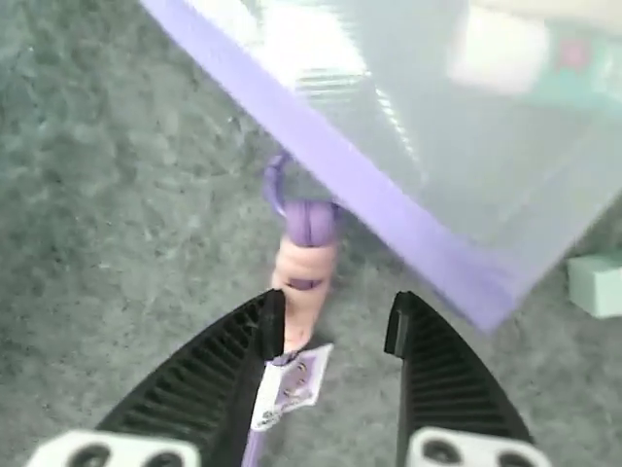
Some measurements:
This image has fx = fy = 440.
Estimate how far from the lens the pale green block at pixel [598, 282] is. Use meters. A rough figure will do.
0.14 m.

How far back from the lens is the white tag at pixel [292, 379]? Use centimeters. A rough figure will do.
17 cm.

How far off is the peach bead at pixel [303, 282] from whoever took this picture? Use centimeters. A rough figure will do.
12 cm.

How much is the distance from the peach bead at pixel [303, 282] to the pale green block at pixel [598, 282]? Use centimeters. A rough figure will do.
10 cm.

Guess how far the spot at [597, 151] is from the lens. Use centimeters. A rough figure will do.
14 cm.

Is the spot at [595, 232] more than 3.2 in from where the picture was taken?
Yep.

